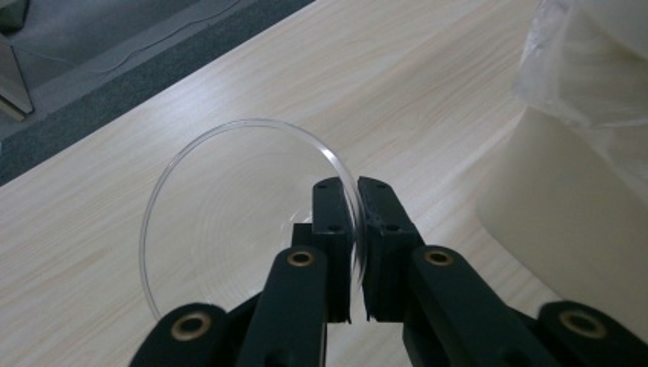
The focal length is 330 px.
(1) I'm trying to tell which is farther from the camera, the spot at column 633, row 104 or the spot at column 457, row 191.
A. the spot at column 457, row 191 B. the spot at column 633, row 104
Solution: A
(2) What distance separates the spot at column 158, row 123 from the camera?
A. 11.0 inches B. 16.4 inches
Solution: A
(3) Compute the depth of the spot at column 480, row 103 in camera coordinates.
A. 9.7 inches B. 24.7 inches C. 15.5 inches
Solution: A
